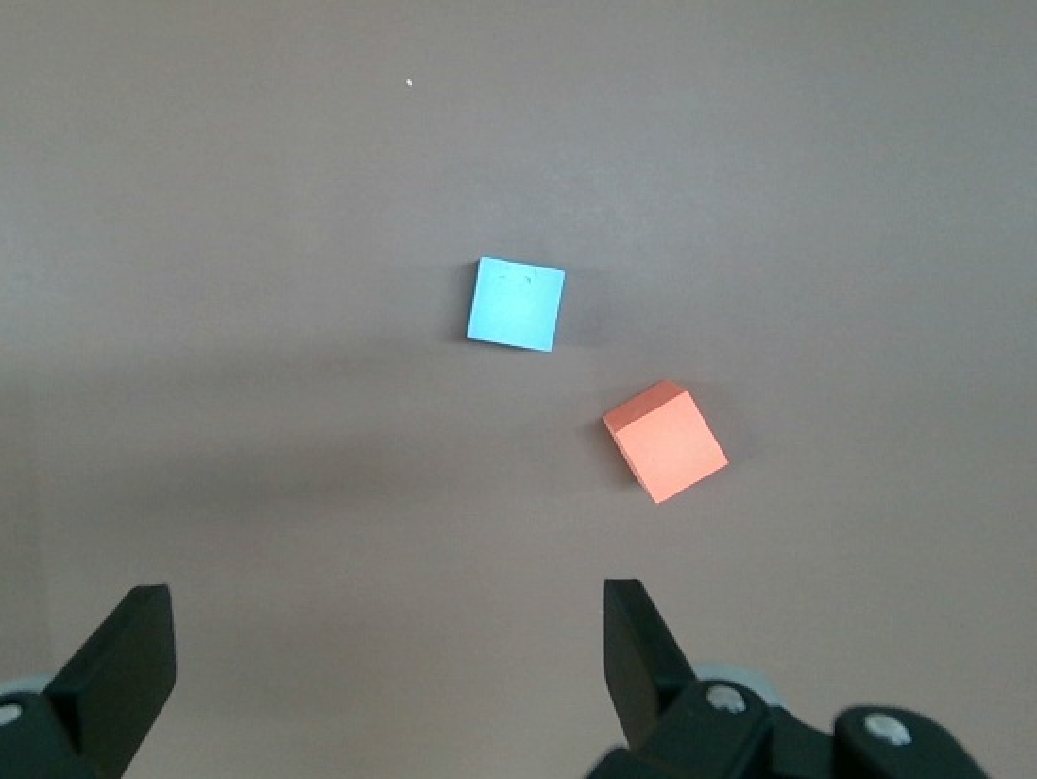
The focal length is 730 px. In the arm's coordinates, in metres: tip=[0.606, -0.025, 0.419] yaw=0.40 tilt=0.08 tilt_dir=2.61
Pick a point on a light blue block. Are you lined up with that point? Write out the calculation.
Light blue block: pixel (514, 311)
Going straight down, the gripper lands at: (444, 375)
Offset right in the image ≈ 0.054 m
Offset up in the image ≈ 0.052 m
Image right, in the arm's axes = (cos(yaw), sin(yaw)) = (cos(0.40), sin(0.40)) = (0.921, 0.389)
Image up, in the arm's axes = (-sin(yaw), cos(yaw)) = (-0.389, 0.921)
Move = offset right × image right + offset up × image up = 0.054 × (0.921, 0.389) + 0.052 × (-0.389, 0.921) = (0.030, 0.069) m
Goal = tip + move = (0.606, -0.025) + (0.030, 0.069) = (0.636, 0.044) m
Length of the move = √(0.030² + 0.069²) = 0.075 m
Lined up (within 0.02 m)? 0.075 ≥ 0.02, so no
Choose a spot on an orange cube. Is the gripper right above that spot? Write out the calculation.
Orange cube: pixel (665, 439)
Going straight down, the gripper lands at: (444, 375)
Offset right in the image ≈ 0.162 m
Offset up in the image ≈ -0.041 m
Image right, in the arm's axes = (cos(yaw), sin(yaw)) = (cos(0.40), sin(0.40)) = (0.921, 0.389)
Image up, in the arm's axes = (-sin(yaw), cos(yaw)) = (-0.389, 0.921)
Move = offset right × image right + offset up × image up = 0.162 × (0.921, 0.389) + (-0.041) × (-0.389, 0.921) = (0.165, 0.025) m
Goal = tip + move = (0.606, -0.025) + (0.165, 0.025) = (0.771, 0.000) m
Length of the move = √(0.165² + 0.025²) = 0.167 m
Lined up (within 0.02 m)? 0.167 ≥ 0.02, so no
